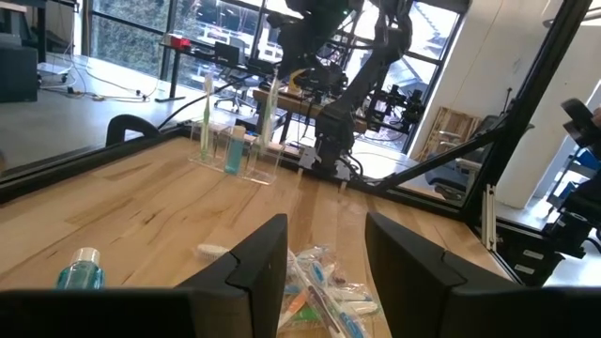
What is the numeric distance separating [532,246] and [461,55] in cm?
384.2

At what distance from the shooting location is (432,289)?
6.4 cm

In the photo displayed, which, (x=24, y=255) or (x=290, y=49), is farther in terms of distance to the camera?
(x=290, y=49)

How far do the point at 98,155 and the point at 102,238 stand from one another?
0.709 ft

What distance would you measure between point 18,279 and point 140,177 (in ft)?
0.802

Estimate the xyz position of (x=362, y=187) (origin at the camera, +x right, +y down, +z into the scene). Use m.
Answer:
(0.144, 0.037, 0.727)

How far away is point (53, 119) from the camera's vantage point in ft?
8.793

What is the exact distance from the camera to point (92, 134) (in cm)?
262.8

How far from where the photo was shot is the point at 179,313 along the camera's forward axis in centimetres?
3.5

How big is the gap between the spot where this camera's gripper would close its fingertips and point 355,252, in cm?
37.8

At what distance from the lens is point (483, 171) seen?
68.5 centimetres

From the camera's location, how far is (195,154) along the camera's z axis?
2.154 ft

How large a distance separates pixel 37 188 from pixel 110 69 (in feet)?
16.035

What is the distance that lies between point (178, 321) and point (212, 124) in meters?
0.600

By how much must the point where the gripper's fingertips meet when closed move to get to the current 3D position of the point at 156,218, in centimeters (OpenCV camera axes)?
(-20.6, 4.3, 29.7)

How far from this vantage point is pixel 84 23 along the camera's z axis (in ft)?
13.792

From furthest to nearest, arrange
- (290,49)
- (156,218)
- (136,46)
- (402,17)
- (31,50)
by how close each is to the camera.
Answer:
1. (136,46)
2. (31,50)
3. (402,17)
4. (290,49)
5. (156,218)

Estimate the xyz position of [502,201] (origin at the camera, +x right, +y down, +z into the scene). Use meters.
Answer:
(2.592, 0.382, 3.901)

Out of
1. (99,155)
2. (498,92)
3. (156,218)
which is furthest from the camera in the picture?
(498,92)

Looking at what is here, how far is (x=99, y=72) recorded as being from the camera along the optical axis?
4.184 m

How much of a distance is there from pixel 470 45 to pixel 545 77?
3.842 m

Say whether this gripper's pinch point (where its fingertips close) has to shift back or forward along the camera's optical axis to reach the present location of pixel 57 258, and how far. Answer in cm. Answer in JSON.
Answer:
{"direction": "forward", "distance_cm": 18.9}

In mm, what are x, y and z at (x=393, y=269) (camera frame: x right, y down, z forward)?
(25, 27, 82)

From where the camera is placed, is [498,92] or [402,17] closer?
[402,17]

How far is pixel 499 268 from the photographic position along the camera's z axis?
1.797 ft

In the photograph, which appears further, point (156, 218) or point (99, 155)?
point (99, 155)

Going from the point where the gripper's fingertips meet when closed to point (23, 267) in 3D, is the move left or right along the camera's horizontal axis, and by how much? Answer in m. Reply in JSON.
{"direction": "left", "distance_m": 0.268}
